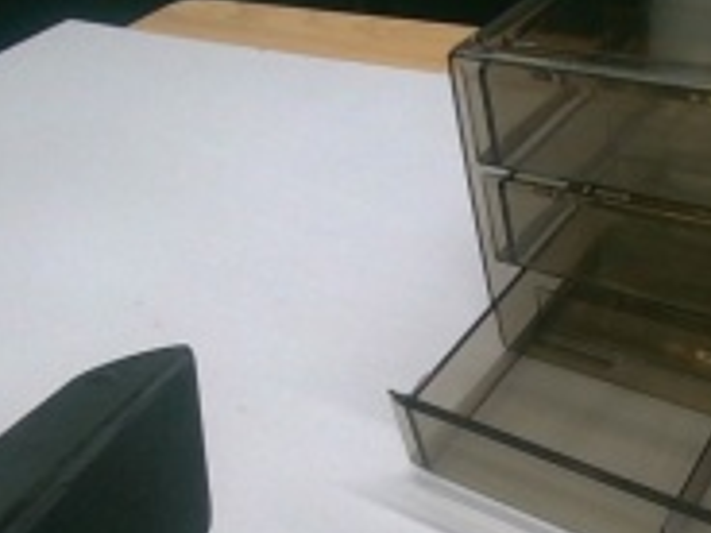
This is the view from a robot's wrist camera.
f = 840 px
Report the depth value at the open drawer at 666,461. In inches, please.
8.6 inches
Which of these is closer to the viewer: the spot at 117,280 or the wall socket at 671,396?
There isn't a wall socket in this view.
